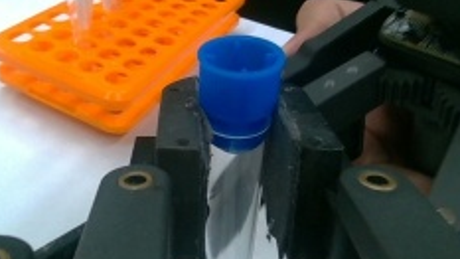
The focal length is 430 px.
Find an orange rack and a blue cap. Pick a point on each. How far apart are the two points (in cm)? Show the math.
Orange rack: pixel (99, 76), depth ≈ 29.7 cm
Blue cap: pixel (241, 60), depth ≈ 10.2 cm
Offset across the image ≈ 7.3 cm
Depth offset = 29.7 - 10.2 = 19.5 cm
Straight-line distance = √(offset across the image² + depth offset²) = √(7.3² + 19.5²) = 20.8 cm
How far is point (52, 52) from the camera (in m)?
0.314
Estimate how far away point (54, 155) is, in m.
0.299
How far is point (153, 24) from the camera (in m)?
0.376
